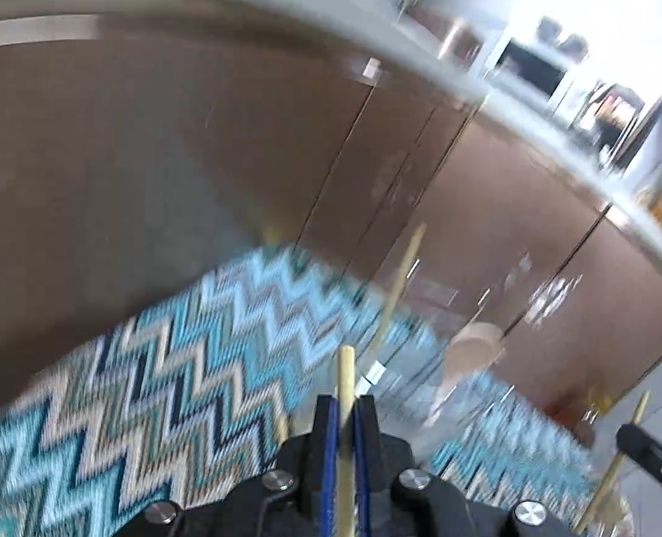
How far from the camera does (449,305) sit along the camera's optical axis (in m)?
1.14

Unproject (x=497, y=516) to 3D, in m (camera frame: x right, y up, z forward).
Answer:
(0.036, -0.053, 0.064)

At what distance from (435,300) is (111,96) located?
1.09 metres

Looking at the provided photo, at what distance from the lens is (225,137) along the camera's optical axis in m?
0.32

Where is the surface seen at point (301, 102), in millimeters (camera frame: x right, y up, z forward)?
(-32, 178, 378)

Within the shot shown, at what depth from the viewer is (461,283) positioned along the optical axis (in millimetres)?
1098

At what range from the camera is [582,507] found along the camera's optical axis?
0.34 meters

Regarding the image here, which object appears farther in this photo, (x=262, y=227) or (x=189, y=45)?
(x=262, y=227)

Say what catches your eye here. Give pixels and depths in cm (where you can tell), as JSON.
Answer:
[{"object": "wooden spoon", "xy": [466, 363], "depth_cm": 29.7}, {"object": "wooden chopstick", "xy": [346, 379], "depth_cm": 12.5}, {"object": "zigzag cloth", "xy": [136, 398], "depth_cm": 26.9}, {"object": "clear utensil holder", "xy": [474, 323]}]

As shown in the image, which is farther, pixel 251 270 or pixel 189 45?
pixel 251 270

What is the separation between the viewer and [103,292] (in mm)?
304

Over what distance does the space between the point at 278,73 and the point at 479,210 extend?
82.7cm

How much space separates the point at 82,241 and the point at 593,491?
666 millimetres

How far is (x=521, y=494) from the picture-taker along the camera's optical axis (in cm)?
33.5

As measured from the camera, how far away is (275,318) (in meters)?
0.41

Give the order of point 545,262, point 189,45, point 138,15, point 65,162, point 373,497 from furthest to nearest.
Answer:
point 545,262 > point 189,45 > point 65,162 > point 138,15 > point 373,497

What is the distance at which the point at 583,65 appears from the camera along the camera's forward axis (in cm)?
110.2

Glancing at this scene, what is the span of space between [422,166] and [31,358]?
34.26 inches
